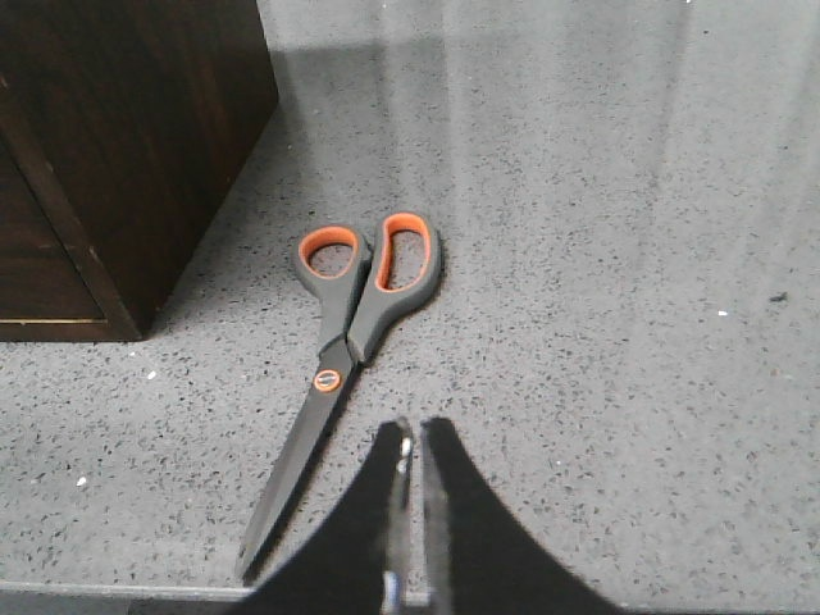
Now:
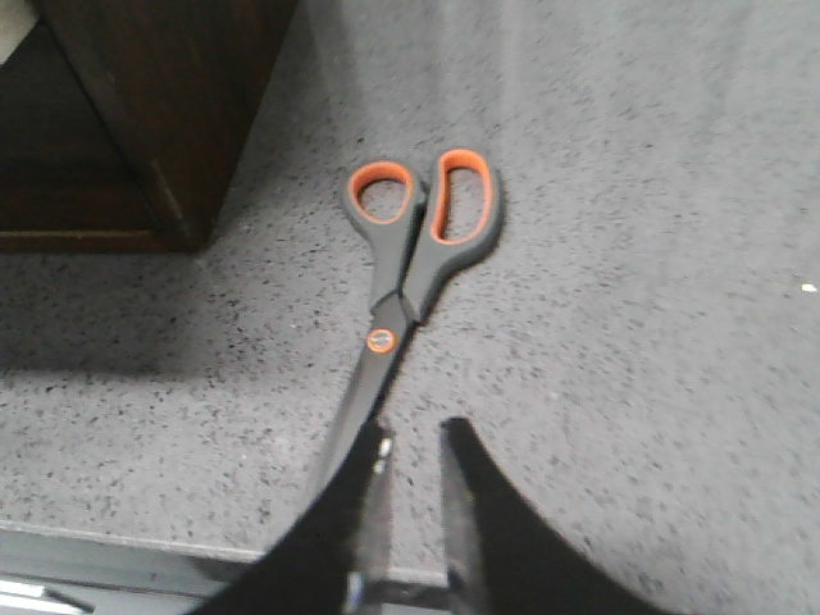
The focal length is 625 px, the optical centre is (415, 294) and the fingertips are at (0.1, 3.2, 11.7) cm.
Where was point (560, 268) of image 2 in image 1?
[496, 310]
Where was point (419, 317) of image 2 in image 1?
[364, 358]
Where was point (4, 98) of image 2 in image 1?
out of view
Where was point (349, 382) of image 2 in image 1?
[296, 422]
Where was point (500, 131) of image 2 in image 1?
[439, 199]
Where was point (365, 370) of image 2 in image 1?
[312, 409]
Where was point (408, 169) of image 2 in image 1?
[354, 232]
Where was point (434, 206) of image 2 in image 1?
[379, 262]
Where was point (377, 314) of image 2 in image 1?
[324, 358]
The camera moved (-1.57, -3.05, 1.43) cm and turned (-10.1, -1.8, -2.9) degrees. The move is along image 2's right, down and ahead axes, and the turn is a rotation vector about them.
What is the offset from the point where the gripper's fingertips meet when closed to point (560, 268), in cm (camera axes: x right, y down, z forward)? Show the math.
In image 1: (496, 310)
Lens distortion: small
Corrected for the turn = (496, 310) rotated by (10.1, 1.8, 2.9) degrees = (519, 204)
Parallax in y = 204 - 268 = -64 px
Pixels from centre = 204 - 294 = -90 px
Depth = (focal length * move down - pixels from centre * move ahead) / parallax = (625 * (-3.05) - (-90) * 1.43) / (-64) = (-1906.25 - (-128.7)) / (-64) = -1777.55 / (-64) = 27.8 cm
Right of the camera = (x - centre x) * depth / focal length = (560 - 415) * 27.8 / 625 = 6.4 cm
Down from the camera = (y - centre y) * depth / focal length = (268 - 294) * 27.8 / 625 = -1.2 cm
From the fingertips = (right, down, depth) - fingertips = (6.4, -1.2, 27.8) - (0.1, 3.2, 11.7) = (6.3, -4.4, 16.1) cm
Is that point where the fingertips would close? no
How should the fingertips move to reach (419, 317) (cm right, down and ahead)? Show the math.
In image 1: (364, 358)
Lens distortion: small
Corrected for the turn = (364, 358) rotated by (10.1, 1.8, 2.9) degrees = (383, 245)
Parallax in y = 245 - 317 = -72 px
Pixels from centre = 245 - 294 = -49 px
Depth = (focal length * move down - pixels from centre * move ahead) / parallax = (625 * (-3.05) - (-49) * 1.43) / (-72) = (-1906.25 - (-70.07)) / (-72) = -1836.18 / (-72) = 25.5 cm
Right of the camera = (x - centre x) * depth / focal length = (419 - 415) * 25.5 / 625 = 0.2 cm
Down from the camera = (y - centre y) * depth / focal length = (317 - 294) * 25.5 / 625 = 0.9 cm
From the fingertips = (right, down, depth) - fingertips = (0.2, 0.9, 25.5) - (0.1, 3.2, 11.7) = (0.1, -2.3, 13.8) cm
Is that point where the fingertips would close? no
